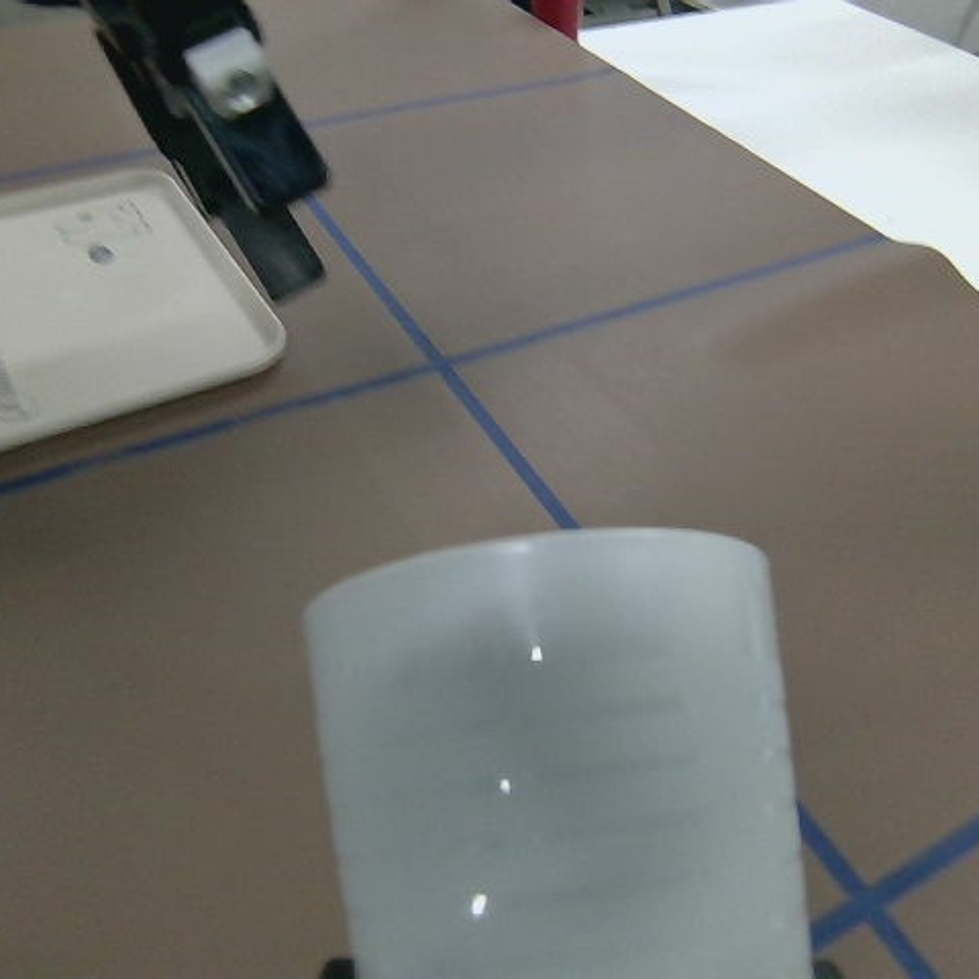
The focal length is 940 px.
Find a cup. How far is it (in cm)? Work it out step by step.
Location: (551, 708)
Edge pixels: (328, 794), (788, 743)
Size in pixels = sqrt((788 - 328)**2 + (794 - 743)**2) = 463 px
Actual size ~ 5.4 cm
Depth = focal length * actual size / size in pixels = 940 * 5.4 / 463 = 11.0 cm
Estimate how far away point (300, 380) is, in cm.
60.6
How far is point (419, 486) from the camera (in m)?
0.537
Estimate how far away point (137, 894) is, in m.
0.368
